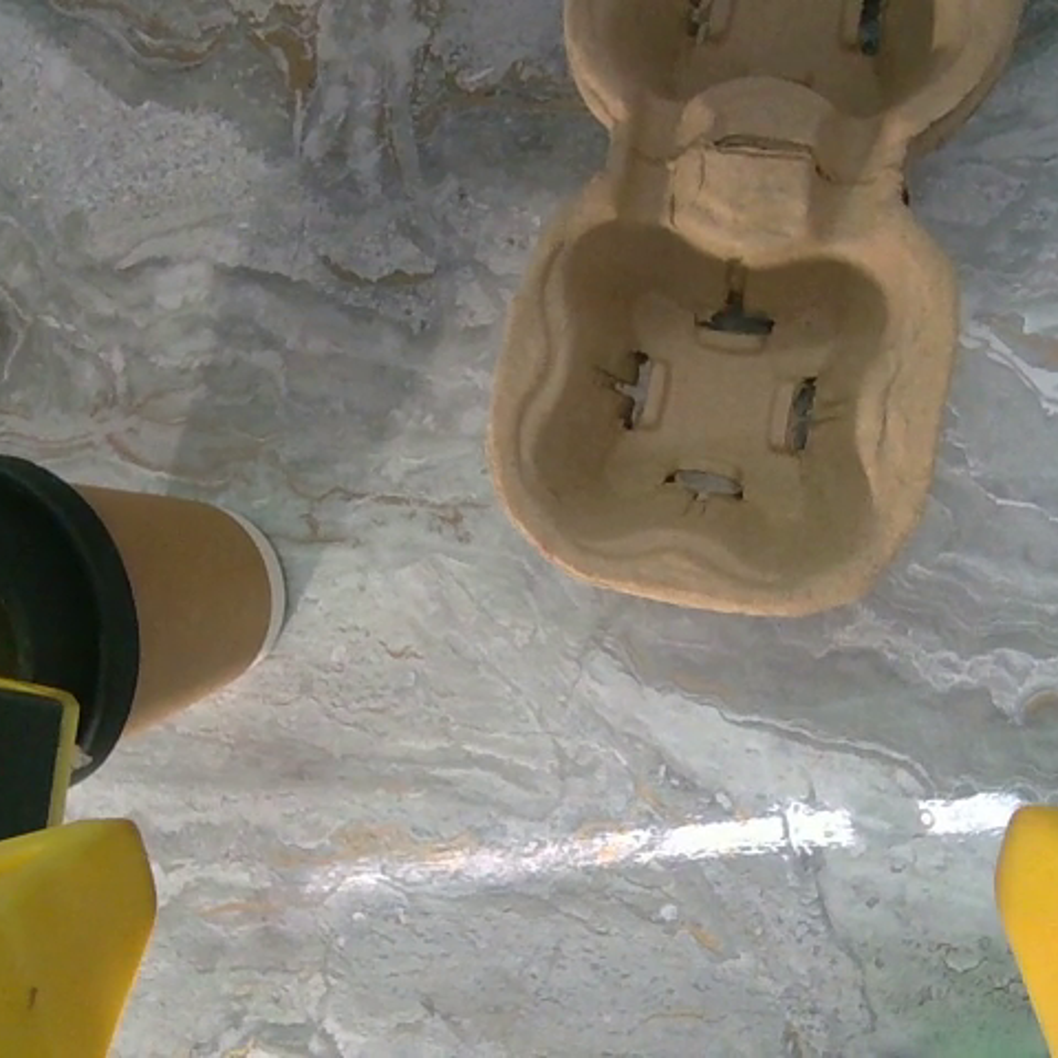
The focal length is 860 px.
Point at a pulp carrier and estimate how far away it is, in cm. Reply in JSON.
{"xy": [730, 422], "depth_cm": 24.3}
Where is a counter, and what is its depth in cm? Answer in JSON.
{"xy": [521, 884], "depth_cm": 28.4}
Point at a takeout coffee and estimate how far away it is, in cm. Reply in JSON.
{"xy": [192, 605], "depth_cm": 23.5}
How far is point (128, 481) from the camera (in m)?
0.309
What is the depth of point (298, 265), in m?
0.290
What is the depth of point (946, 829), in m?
0.253
